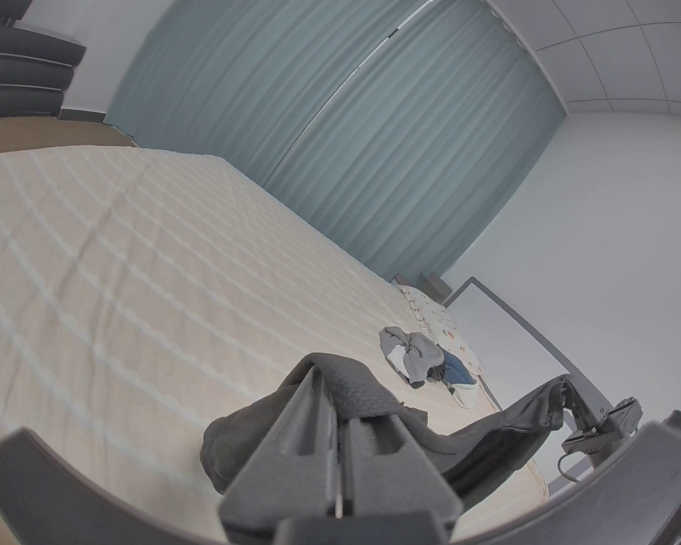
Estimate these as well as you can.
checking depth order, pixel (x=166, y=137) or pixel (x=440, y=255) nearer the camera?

pixel (x=166, y=137)

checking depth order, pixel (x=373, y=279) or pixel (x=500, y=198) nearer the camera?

pixel (x=373, y=279)

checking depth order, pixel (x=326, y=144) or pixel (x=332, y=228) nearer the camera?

pixel (x=326, y=144)

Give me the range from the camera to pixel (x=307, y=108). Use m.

1.30

